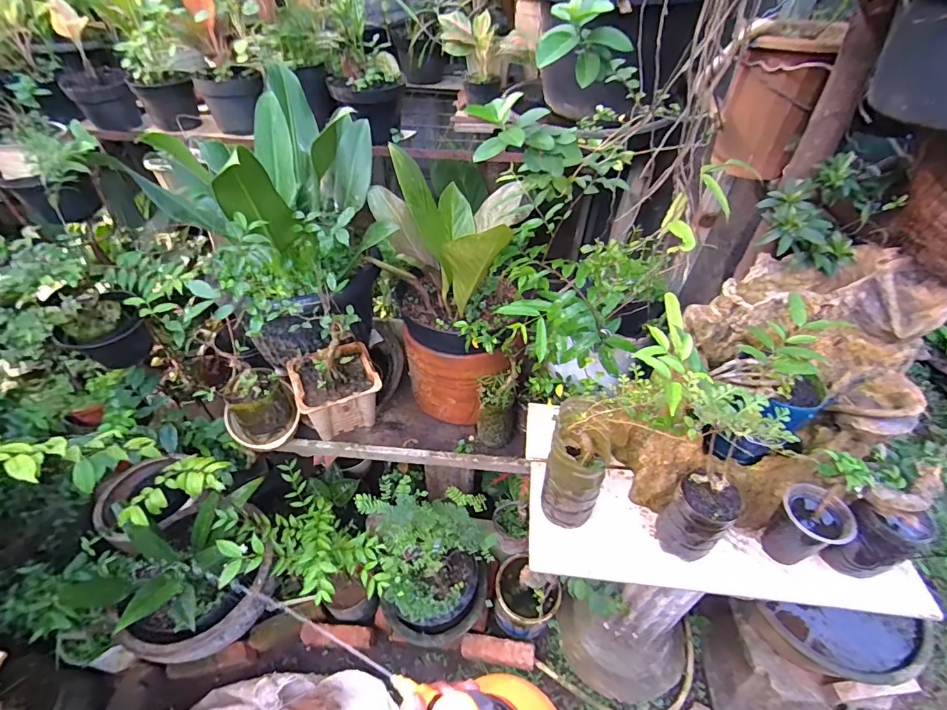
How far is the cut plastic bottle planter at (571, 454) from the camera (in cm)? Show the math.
Edges: (592, 400), (563, 527)
True size ≈ 19.9 cm
Size in pixels = √((592 − 563)² + (527 − 400)²) = 130 px
Focal length ≈ 440 px
Distance = focal length × true size / size in pixels = 440 × 19.9 / 130 = 67.4 cm
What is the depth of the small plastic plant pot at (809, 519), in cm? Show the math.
Edges: (762, 533), (857, 533)
True size ≈ 14.4 cm
Size in pixels = 857 − 762 = 95 px
Distance = focal length × true size / size in pixels = 440 × 14.4 / 95 = 66.7 cm
